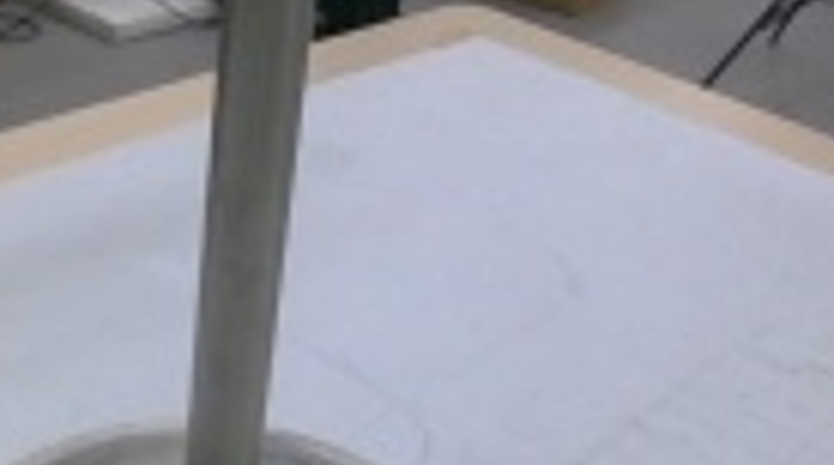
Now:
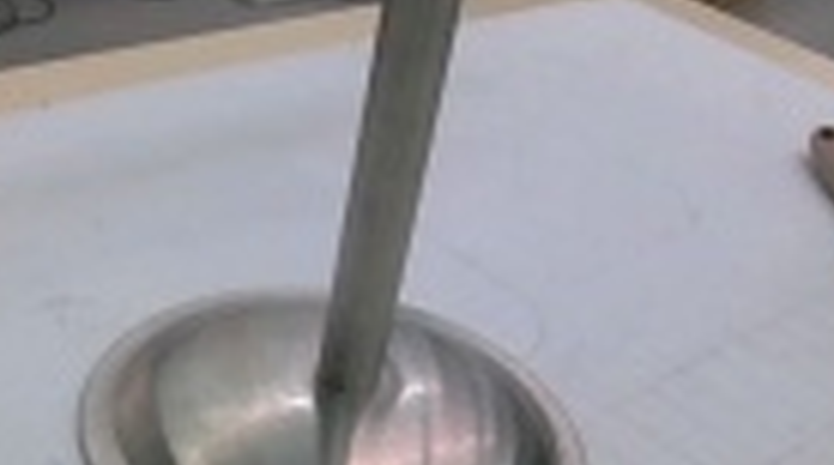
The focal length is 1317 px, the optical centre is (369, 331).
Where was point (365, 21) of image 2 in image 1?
[216, 92]
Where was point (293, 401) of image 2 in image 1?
out of view
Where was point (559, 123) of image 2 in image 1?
[427, 192]
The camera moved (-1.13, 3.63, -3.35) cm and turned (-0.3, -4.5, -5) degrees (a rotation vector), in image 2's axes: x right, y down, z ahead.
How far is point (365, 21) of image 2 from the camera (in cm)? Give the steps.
Same point in image 1: (216, 92)
Lens distortion: small
Without the rotation = (216, 92) rotated by (0.3, 4.5, 5) degrees = (341, 78)
Parallax in y = 78 - 21 = 57 px
Pixels from centre = 78 - 331 = -253 px
Depth = (focal length * move down - pixels from centre * move ahead) / parallax = (1317 * 3.63 - (-253) * (-3.35)) / 57 = (4780.71 - 847.55) / 57 = 3933.16 / 57 = 69.0 cm
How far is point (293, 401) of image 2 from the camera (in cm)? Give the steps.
Same point in image 1: out of view, so can't triangulate
Depth ~ 39.2 cm
